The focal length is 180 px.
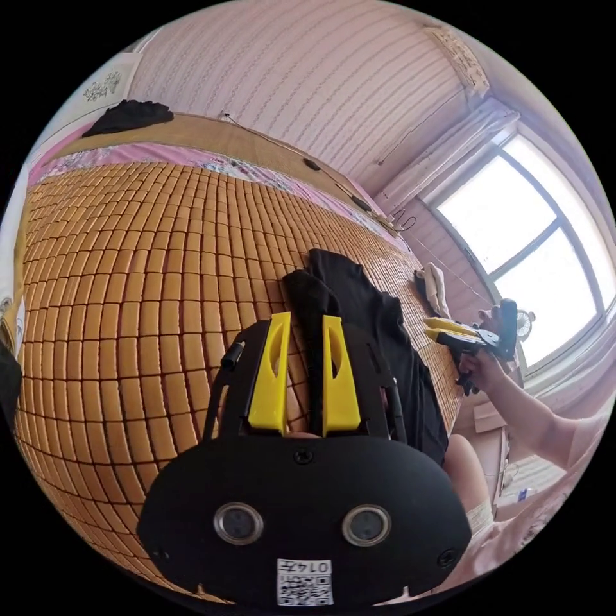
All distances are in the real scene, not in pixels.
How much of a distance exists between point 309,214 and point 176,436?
557 millimetres

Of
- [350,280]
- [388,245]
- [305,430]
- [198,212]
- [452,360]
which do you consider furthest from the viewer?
[388,245]

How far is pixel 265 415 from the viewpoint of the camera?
6.1 centimetres

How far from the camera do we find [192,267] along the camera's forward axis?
0.670ft

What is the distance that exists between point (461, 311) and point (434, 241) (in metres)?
0.70

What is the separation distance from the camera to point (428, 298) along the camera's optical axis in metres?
0.67

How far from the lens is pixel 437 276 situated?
66.3 centimetres

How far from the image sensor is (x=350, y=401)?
0.07 metres

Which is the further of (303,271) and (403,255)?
(403,255)

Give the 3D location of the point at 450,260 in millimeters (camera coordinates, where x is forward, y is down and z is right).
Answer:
(1305, -492, 1279)

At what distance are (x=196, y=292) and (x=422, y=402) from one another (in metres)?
0.46

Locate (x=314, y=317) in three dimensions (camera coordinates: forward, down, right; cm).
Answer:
(25.1, 0.4, 0.6)

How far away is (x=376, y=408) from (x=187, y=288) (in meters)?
0.23

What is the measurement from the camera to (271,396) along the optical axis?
2.69 inches

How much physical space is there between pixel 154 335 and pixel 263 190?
17.73 inches

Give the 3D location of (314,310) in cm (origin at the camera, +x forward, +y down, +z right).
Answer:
(25.3, -0.5, 0.6)

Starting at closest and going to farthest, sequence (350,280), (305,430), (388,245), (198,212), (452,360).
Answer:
(305,430) → (198,212) → (350,280) → (452,360) → (388,245)

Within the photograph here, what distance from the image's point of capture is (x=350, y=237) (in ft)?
1.86

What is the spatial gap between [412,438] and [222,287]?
0.42 meters

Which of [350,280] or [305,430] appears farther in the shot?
[350,280]

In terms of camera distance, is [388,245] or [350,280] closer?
[350,280]

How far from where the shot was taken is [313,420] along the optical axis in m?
0.20

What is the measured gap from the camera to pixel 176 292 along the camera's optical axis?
7.00 inches
